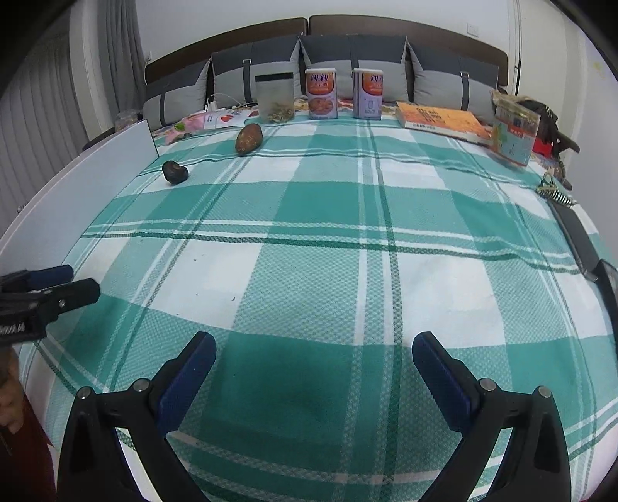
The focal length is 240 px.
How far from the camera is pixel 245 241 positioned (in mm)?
190

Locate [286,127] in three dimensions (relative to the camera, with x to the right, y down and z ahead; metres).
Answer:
(-0.051, -0.274, 0.414)

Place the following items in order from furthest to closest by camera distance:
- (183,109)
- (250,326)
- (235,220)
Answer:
(183,109), (235,220), (250,326)

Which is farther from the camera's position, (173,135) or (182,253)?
(173,135)

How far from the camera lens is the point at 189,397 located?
0.250 ft

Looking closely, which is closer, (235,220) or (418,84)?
(235,220)

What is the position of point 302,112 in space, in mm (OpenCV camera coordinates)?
(-26, -385, 510)

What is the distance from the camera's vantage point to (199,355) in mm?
92

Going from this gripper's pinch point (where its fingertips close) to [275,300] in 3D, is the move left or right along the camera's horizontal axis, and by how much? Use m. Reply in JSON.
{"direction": "left", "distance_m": 0.025}

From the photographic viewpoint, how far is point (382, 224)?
0.634 ft

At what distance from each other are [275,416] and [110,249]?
259 mm

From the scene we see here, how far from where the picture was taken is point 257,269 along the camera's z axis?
169 mm

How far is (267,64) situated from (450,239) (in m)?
1.354

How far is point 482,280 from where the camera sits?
14.6cm

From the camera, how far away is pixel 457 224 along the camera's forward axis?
0.189 m

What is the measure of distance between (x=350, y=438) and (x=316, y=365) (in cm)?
4.4

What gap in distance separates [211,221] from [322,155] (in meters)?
0.176

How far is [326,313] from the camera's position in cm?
14.2

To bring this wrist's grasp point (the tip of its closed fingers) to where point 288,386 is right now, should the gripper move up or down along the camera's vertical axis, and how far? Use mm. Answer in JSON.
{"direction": "down", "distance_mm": 27}

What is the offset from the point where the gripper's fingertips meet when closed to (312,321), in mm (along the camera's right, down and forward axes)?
(-1, -3, 9)

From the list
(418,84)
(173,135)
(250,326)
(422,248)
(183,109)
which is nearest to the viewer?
(250,326)

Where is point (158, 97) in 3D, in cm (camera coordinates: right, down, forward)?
(-102.1, -111.3, 102.5)

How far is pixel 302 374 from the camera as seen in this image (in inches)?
4.61

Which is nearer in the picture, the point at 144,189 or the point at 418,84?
the point at 144,189

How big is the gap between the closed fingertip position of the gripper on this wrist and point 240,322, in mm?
47

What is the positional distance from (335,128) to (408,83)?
1040 millimetres
